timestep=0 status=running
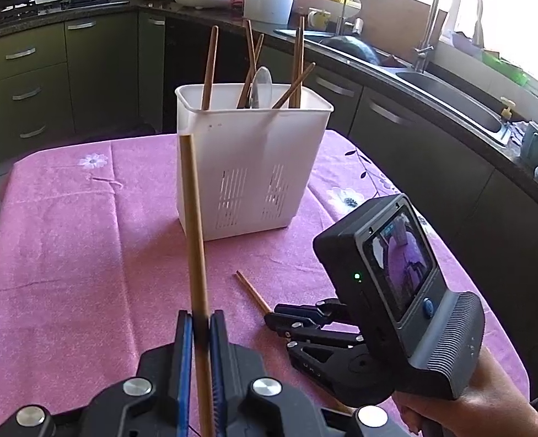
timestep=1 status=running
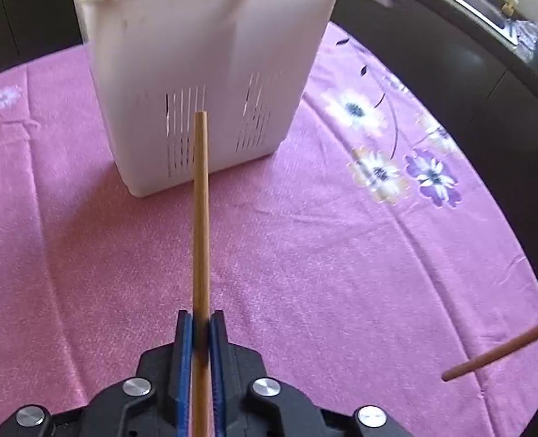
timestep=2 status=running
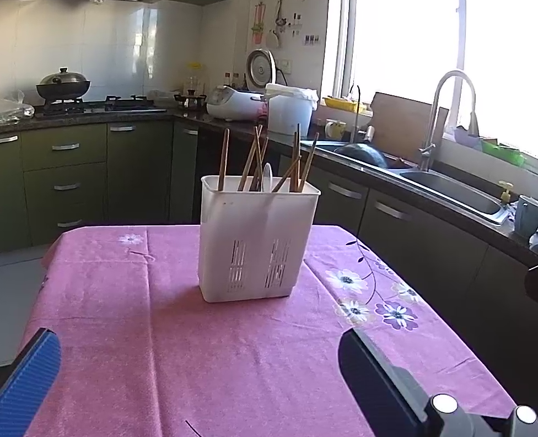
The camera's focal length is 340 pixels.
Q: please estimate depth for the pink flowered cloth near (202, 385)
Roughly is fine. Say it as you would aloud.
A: thirty centimetres
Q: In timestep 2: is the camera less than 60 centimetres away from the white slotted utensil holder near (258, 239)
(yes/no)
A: yes
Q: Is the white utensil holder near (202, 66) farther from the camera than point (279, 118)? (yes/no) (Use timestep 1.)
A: no
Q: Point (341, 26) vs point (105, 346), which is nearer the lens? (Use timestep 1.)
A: point (105, 346)
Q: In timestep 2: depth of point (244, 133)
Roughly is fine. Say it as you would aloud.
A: one hundred thirty-nine centimetres
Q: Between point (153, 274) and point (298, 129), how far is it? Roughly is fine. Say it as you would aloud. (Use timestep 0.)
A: twenty centimetres
